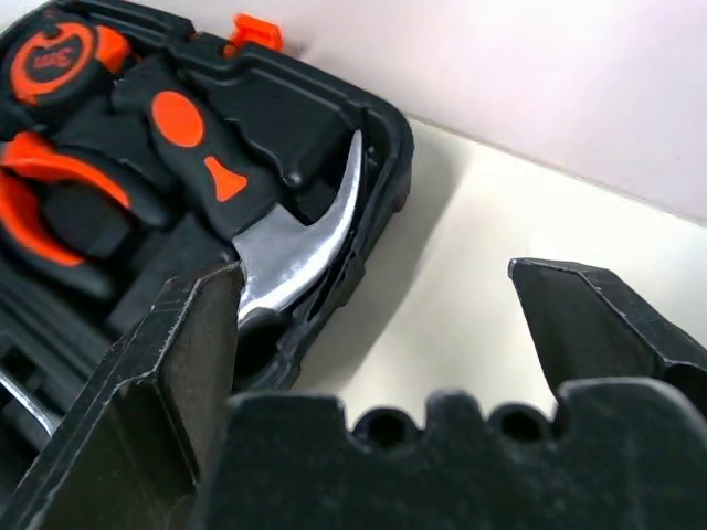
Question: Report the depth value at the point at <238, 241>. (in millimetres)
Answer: roughly 154 mm

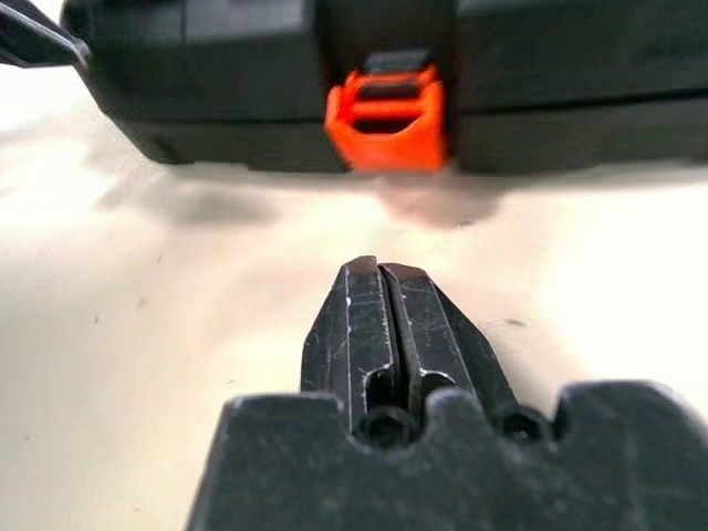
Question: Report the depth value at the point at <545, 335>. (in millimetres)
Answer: roughly 100 mm

